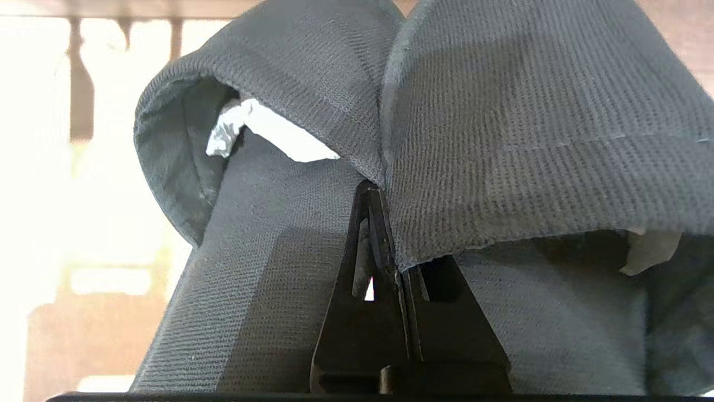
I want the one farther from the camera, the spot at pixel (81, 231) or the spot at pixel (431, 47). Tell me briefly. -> Probably the spot at pixel (81, 231).
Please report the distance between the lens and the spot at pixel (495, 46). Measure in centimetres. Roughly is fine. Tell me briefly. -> Roughly 12 cm.
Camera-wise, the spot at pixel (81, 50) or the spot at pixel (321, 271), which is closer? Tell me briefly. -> The spot at pixel (321, 271) is closest.
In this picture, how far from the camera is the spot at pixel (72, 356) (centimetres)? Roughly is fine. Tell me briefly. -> It's 40 cm away.
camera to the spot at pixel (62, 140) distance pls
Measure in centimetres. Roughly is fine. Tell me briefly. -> The depth is 38 cm.
